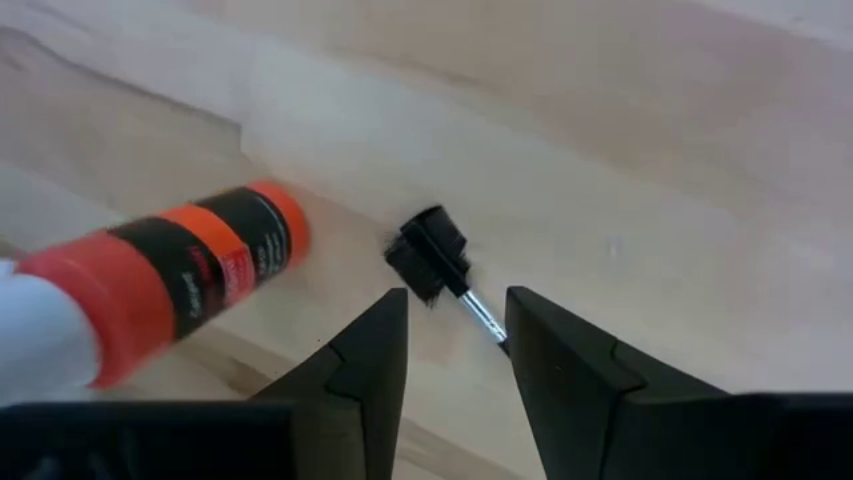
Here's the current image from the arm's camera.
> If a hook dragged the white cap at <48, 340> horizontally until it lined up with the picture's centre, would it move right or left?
Right
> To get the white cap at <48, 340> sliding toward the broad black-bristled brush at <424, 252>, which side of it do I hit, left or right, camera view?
Left
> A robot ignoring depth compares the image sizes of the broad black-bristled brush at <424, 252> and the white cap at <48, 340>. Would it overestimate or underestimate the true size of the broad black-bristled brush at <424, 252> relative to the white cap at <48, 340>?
Underestimate
